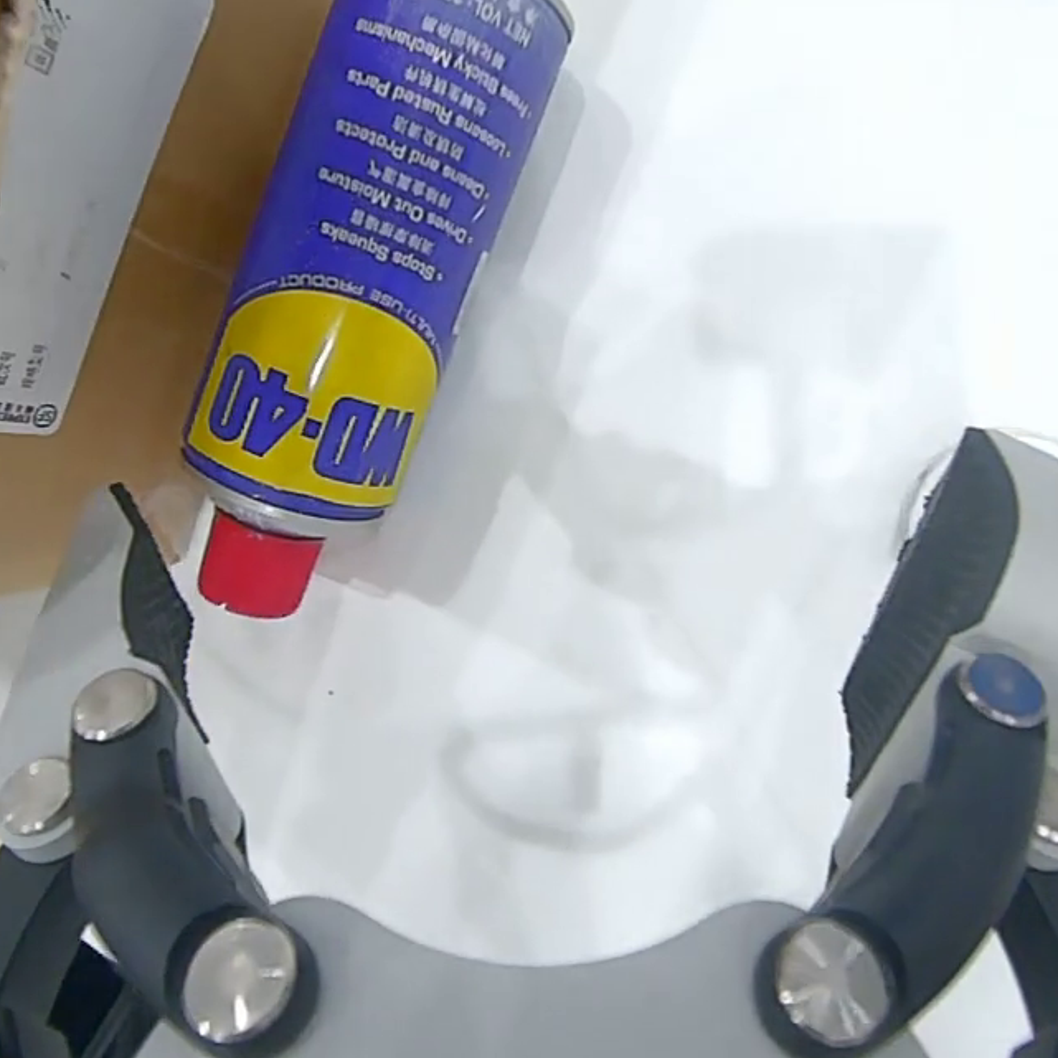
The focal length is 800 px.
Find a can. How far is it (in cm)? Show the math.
Location: (441, 42)
Endpoints: (251, 236), (460, 313)
Span in the image = √((460 − 251)² + (313 − 236)²) = 223 px
Actual span ≈ 6.2 cm
Distance from the camera = focal length × actual span ÷ span in the image = 800 × 6.2 ÷ 223 = 22.2 cm
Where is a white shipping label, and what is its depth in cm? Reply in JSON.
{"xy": [119, 18], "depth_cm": 20.6}
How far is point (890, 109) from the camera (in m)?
0.233
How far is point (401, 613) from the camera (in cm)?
27.7
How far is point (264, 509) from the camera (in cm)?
22.8
